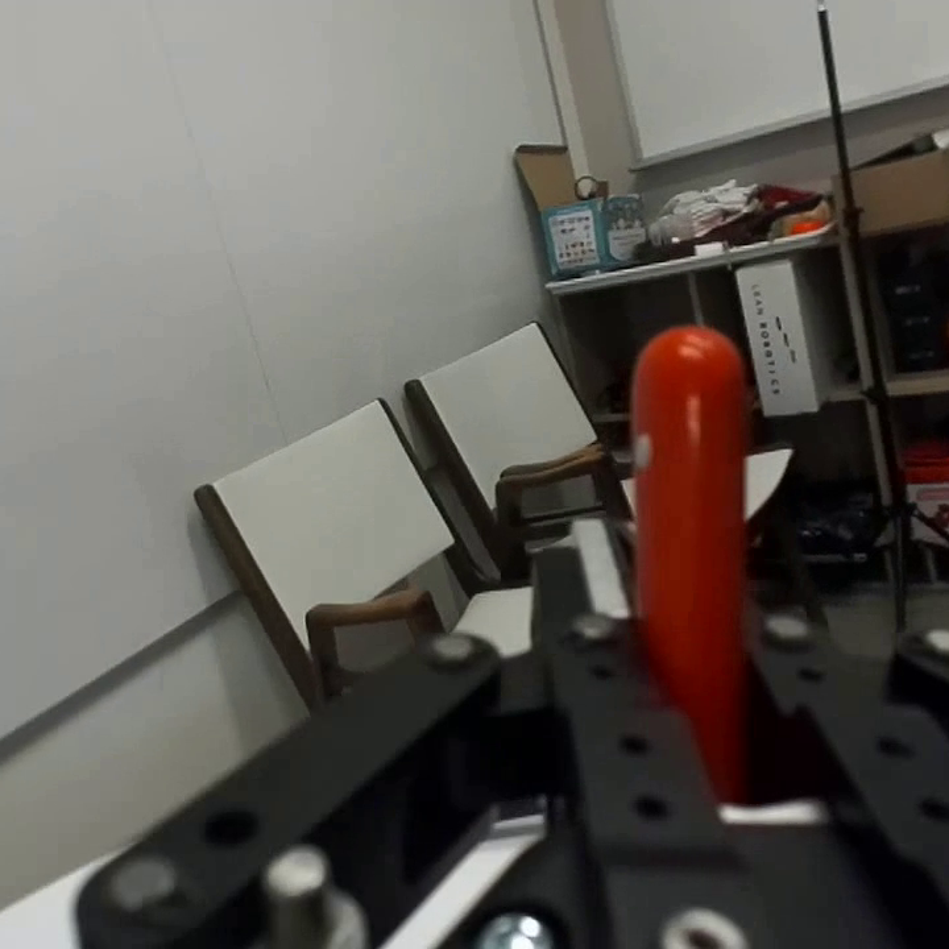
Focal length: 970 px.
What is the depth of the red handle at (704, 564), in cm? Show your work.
Physical size ≈ 1.3 cm
Endpoints: (637, 564), (744, 564)
Size in pixels = 744 − 637 = 107 px
Depth = focal length × physical size / size in pixels = 970 × 1.3 / 107 = 11.8 cm
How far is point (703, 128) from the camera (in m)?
2.564
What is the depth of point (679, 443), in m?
0.116
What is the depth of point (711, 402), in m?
0.114
